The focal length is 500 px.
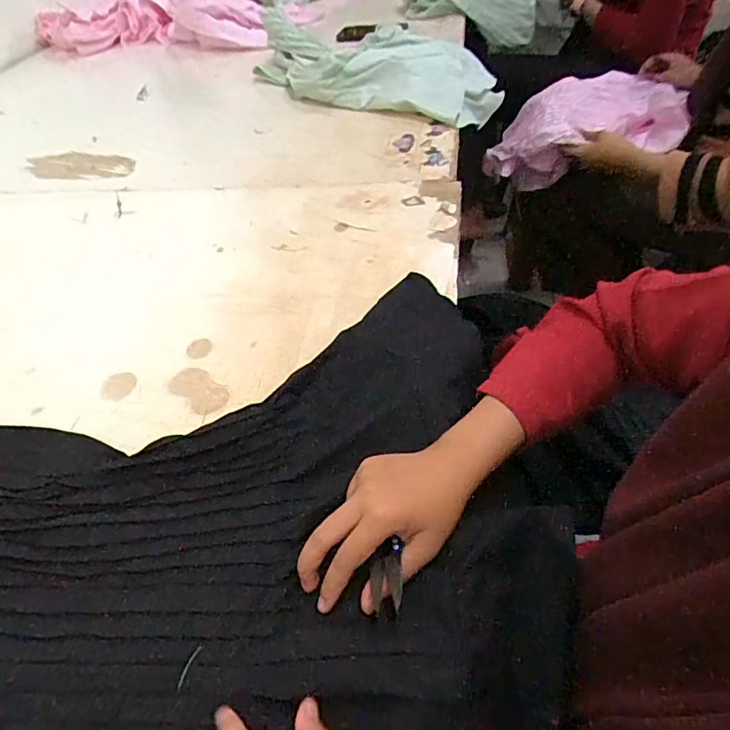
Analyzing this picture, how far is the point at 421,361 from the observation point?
466mm

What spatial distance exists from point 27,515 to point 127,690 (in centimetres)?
16.5

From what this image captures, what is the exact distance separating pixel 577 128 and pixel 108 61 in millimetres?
1093

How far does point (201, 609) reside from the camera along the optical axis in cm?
32.5

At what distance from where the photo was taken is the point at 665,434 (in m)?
0.32

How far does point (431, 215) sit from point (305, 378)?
1.037 feet

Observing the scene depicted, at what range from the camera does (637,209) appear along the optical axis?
845 mm

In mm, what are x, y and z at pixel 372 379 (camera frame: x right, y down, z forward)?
(6, 13, 447)

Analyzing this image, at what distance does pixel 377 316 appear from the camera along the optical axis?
49.3 centimetres

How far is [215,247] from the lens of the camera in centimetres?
65.0

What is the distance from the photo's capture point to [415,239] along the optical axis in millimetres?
614

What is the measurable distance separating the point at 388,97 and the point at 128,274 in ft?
1.78

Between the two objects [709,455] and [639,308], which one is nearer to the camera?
[709,455]

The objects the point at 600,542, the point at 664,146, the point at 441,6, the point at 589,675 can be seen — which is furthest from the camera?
the point at 441,6

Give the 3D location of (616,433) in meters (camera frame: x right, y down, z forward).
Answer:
(0.172, 0.047, 0.342)

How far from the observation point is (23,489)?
40.3cm

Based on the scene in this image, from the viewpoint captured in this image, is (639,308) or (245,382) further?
(245,382)

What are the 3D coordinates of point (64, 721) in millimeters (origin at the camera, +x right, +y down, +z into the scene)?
(-166, 197, 277)

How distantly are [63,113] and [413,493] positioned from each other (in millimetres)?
1061

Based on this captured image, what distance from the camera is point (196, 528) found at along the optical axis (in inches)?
14.51

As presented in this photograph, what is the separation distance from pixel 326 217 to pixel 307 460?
384 millimetres

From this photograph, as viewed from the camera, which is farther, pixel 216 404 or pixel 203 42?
pixel 203 42

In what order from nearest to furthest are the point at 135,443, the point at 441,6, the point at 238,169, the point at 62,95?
1. the point at 135,443
2. the point at 238,169
3. the point at 62,95
4. the point at 441,6
